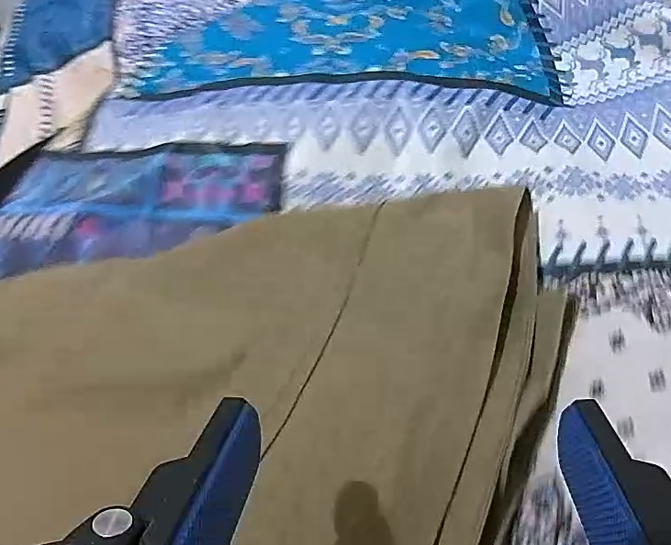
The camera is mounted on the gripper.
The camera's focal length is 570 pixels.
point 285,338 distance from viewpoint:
8.1 inches
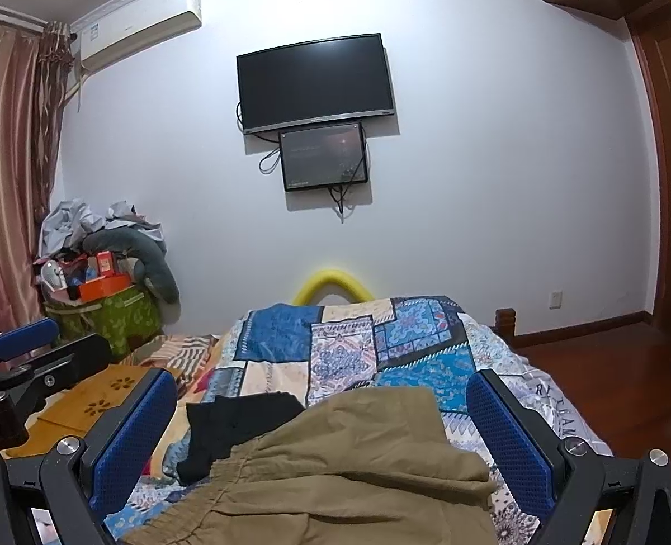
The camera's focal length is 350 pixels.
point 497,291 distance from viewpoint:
65.3 inches
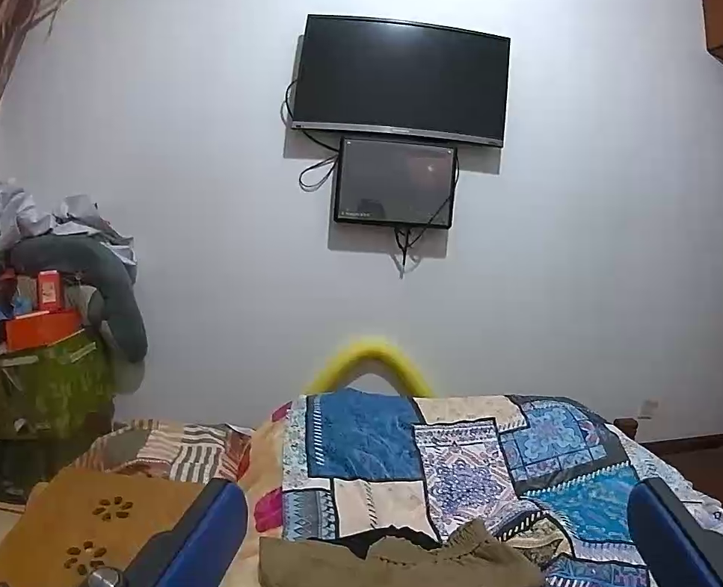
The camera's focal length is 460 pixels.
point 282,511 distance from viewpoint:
24.8 inches
